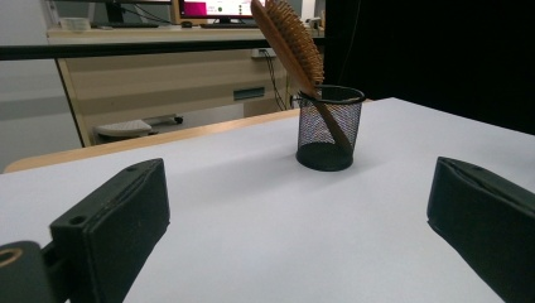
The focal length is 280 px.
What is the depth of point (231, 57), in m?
1.520
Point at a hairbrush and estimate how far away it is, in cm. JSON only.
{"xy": [282, 27], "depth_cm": 29.9}
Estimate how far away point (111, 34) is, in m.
1.177
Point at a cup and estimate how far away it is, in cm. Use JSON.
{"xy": [329, 114], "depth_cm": 33.7}
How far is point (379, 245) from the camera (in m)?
0.251
